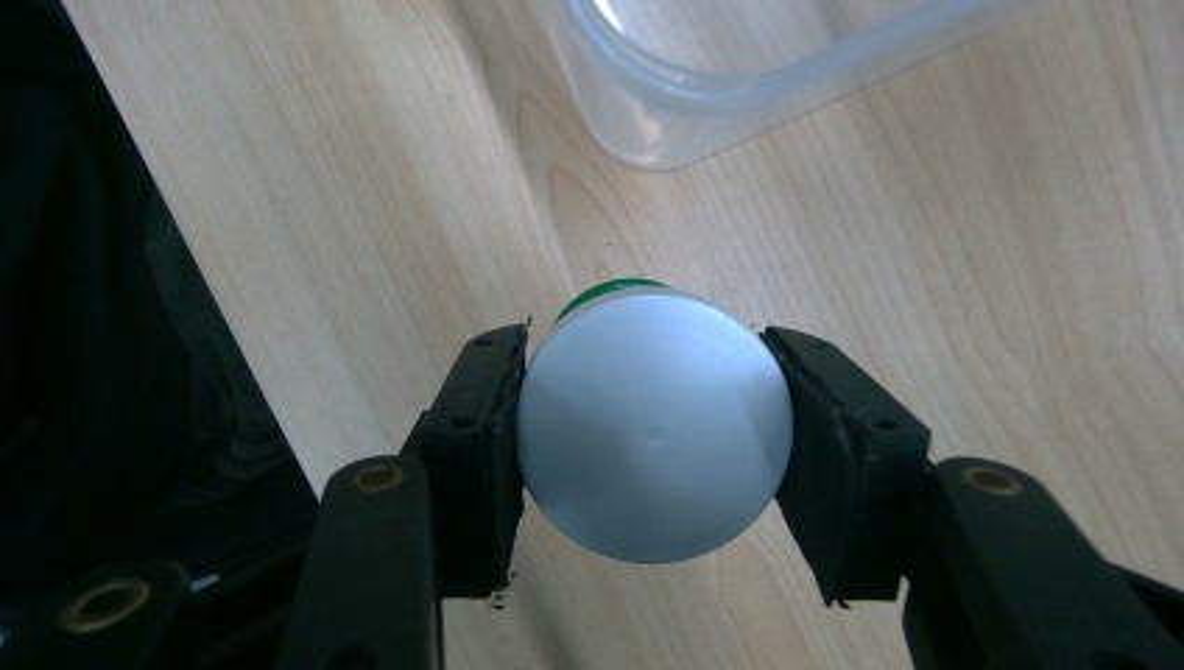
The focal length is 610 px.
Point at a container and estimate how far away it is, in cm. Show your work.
Position in the image: (652, 422)
Endpoints: (656, 288), (656, 562)
Span in the image = 562 - 288 = 274 px
True span ≈ 3.9 cm
Depth = focal length · true span / span in the image = 610 · 3.9 / 274 = 8.7 cm
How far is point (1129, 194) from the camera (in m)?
0.228
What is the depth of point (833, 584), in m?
0.075
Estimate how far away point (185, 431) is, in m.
0.324
